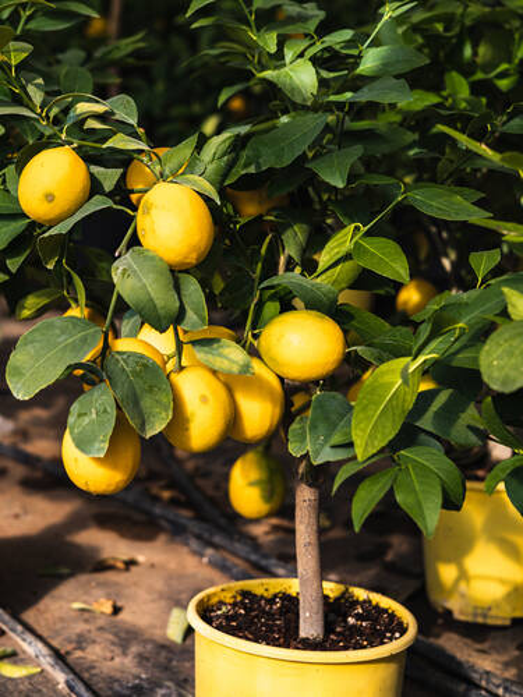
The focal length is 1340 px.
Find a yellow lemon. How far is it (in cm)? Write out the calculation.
Location: (176, 225)
Edge pixels: (154, 186), (198, 262)
Apparent size = sqrt((198 - 154)^2 + (262 - 186)^2) = 88 px
Actual size: about 6.8 cm
Distance = focal length * actual size / apparent size = 1340 * 6.8 / 88 = 103.5 cm
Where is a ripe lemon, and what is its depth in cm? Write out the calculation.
Location: (106, 464)
Edge pixels: (69, 477), (138, 443)
Apparent size = sqrt((138 - 69)^2 + (477 - 443)^2) = 77 px
Actual size: about 6.1 cm
Distance = focal length * actual size / apparent size = 1340 * 6.1 / 77 = 106.2 cm
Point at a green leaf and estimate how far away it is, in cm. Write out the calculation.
Location: (382, 406)
Edge pixels: (359, 459), (405, 358)
Apparent size = sqrt((405 - 359)^2 + (459 - 358)^2) = 111 px
Actual size: about 7.8 cm
Distance = focal length * actual size / apparent size = 1340 * 7.8 / 111 = 94.2 cm
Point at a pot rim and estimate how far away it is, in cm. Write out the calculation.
Location: (296, 651)
Edge pixels: (187, 615), (413, 637)
Apparent size = sqrt((413 - 187)^2 + (637 - 615)^2) = 227 px
Actual size: about 20.2 cm
Distance = focal length * actual size / apparent size = 1340 * 20.2 / 227 = 119.2 cm
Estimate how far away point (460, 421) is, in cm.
100.8
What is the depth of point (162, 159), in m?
1.075
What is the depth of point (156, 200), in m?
1.025
